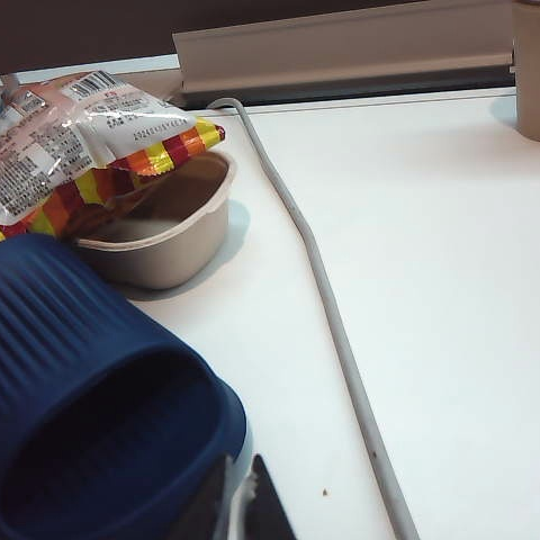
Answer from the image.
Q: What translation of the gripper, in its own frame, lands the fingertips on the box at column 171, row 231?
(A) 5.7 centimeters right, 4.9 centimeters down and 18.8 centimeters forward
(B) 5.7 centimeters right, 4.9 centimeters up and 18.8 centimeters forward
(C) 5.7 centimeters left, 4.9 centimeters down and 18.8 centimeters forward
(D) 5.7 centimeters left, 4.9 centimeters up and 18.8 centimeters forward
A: C
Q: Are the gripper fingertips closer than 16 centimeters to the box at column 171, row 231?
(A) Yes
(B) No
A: B
